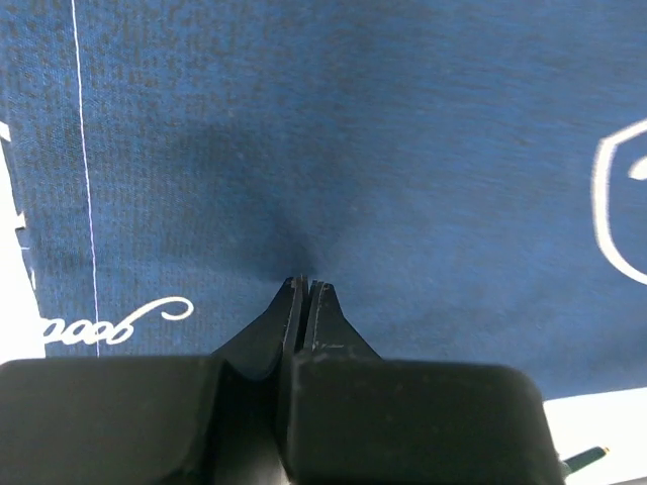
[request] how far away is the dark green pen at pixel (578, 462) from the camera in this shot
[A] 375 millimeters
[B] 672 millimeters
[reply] [A] 375 millimeters
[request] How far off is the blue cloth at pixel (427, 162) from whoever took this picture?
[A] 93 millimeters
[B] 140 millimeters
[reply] [B] 140 millimeters
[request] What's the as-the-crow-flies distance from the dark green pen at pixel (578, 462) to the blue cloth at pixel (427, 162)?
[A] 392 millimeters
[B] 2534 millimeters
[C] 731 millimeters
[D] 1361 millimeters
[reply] [A] 392 millimeters
